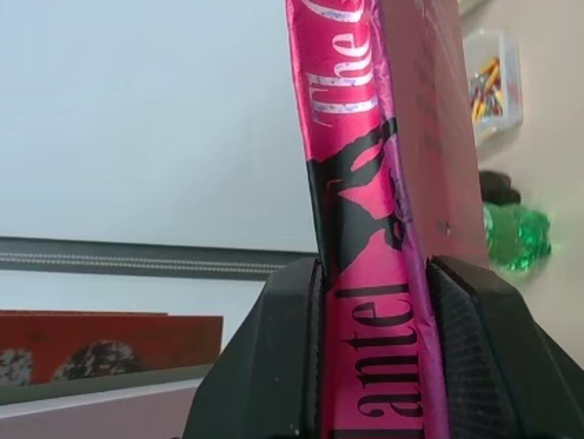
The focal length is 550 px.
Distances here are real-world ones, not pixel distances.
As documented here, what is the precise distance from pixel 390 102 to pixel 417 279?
31 mm

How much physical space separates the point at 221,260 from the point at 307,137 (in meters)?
0.654

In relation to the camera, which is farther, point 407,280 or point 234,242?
point 234,242

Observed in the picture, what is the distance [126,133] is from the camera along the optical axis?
69.2 cm

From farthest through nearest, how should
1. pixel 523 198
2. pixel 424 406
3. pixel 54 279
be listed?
pixel 54 279, pixel 523 198, pixel 424 406

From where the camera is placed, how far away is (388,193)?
9.3 cm

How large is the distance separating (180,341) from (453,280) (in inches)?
6.58

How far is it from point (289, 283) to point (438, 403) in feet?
0.105

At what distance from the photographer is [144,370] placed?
0.212 meters

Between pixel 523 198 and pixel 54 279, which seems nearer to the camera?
pixel 523 198

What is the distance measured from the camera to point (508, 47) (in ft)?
1.717

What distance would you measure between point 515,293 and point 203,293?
67.7 cm

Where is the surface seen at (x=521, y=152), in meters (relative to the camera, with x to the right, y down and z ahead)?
(0.214, -0.063, 0.498)

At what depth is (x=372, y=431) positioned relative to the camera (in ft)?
0.297

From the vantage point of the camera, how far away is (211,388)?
6.8 cm

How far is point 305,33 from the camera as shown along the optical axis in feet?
0.318

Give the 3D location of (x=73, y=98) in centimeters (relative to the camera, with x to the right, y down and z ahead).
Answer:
(-26.4, -14.6, 67.8)

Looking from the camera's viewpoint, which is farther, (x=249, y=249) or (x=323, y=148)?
(x=249, y=249)

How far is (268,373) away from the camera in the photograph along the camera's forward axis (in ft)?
0.216

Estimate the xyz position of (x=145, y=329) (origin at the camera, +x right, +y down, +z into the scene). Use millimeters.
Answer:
(-56, 43, 213)

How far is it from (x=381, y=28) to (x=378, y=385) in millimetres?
63

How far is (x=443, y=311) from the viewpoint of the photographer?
0.088 metres

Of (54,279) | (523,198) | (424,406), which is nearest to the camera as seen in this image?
(424,406)
